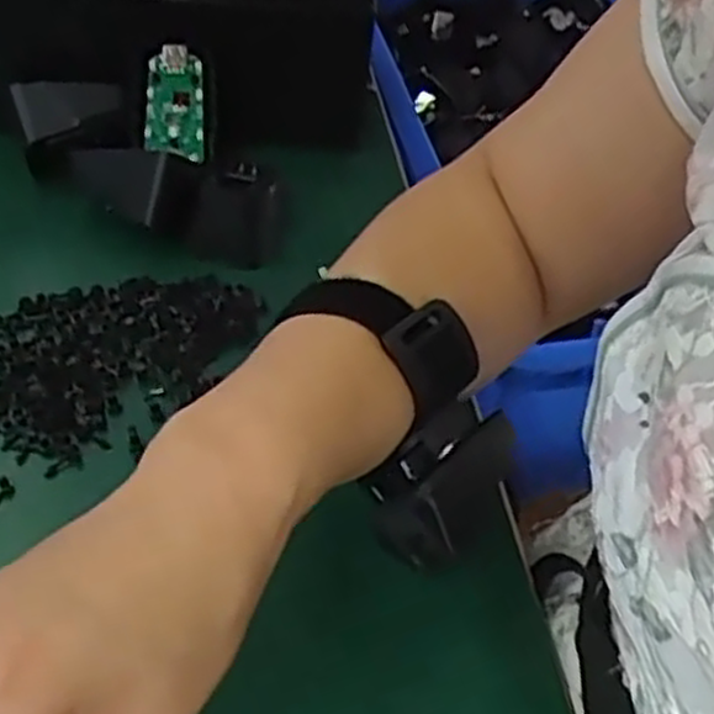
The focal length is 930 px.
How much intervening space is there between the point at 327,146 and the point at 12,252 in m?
0.19

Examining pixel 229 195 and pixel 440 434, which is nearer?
pixel 440 434

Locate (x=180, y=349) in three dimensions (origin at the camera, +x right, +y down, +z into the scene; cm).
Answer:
(-8.2, -0.3, 42.8)

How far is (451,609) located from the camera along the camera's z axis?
348 mm

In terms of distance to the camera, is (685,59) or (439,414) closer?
(685,59)

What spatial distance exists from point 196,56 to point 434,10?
0.48 m

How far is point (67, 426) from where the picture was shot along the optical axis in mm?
393

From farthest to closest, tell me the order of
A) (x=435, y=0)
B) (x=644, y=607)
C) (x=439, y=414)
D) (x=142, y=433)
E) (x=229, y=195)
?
1. (x=435, y=0)
2. (x=229, y=195)
3. (x=142, y=433)
4. (x=439, y=414)
5. (x=644, y=607)

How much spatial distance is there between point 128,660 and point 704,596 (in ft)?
0.43

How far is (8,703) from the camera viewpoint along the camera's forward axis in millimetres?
201

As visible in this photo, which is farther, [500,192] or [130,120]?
[130,120]

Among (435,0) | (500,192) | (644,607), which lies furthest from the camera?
(435,0)

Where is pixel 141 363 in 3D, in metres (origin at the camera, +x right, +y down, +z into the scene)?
(-0.098, 0.003, 0.420)

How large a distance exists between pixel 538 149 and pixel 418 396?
11.2 cm

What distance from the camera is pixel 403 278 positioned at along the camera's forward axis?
0.35 m

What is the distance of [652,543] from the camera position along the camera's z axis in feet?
0.71

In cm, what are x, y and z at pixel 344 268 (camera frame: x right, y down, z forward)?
(-0.5, -3.3, 34.8)

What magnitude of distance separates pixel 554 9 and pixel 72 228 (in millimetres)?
617

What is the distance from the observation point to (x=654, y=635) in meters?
0.22

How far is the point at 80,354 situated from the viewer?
0.42 metres

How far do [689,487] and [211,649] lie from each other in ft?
0.40

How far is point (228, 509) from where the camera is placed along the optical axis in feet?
0.80

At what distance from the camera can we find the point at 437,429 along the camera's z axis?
319 millimetres
